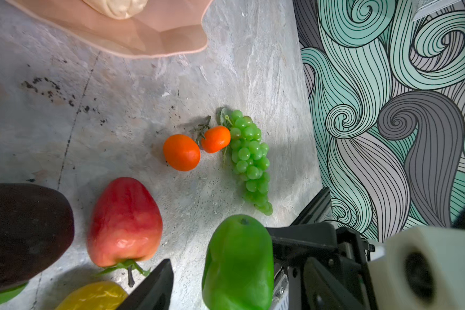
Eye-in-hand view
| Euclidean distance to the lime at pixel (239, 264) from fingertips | 7 mm. |
